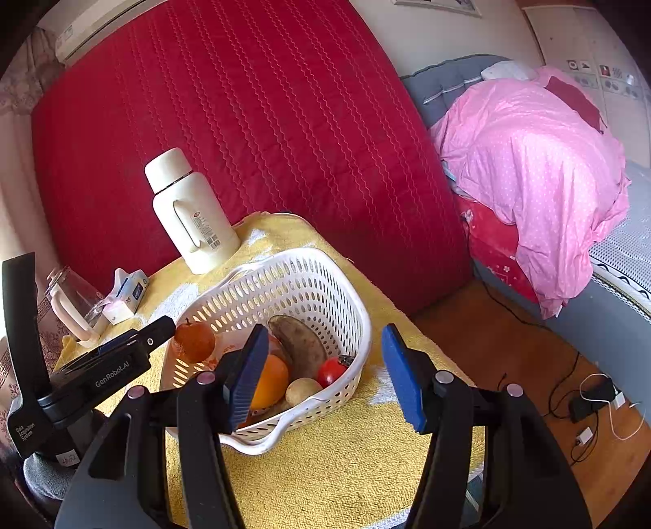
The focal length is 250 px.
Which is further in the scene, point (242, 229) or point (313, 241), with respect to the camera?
point (242, 229)

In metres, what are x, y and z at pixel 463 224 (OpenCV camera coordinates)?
(0.651, -0.199, 1.013)

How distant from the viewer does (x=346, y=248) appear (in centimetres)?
93.5

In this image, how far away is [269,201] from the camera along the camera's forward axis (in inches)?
33.54

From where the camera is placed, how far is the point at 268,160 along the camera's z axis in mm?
819

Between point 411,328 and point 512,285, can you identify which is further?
point 512,285

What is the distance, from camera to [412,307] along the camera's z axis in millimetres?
1060

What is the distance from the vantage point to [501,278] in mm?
869

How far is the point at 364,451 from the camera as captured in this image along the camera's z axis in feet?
0.443

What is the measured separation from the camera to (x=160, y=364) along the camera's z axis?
0.276 meters

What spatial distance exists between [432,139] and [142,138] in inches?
51.12

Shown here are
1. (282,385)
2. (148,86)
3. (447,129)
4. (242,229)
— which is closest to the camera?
(282,385)

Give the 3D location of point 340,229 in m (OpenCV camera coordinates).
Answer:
(0.066, -0.138, 0.914)

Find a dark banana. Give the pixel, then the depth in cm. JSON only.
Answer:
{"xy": [301, 346], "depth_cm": 19.8}

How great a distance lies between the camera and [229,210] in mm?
831

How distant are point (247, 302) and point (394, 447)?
0.632 feet

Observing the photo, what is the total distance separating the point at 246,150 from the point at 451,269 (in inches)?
39.37

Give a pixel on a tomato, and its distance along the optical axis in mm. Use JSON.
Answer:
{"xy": [332, 372], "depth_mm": 157}

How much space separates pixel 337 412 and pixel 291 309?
121mm

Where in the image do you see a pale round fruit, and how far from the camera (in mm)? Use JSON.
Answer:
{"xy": [303, 391], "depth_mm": 142}

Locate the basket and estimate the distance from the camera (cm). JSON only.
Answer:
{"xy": [285, 285], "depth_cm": 25.3}
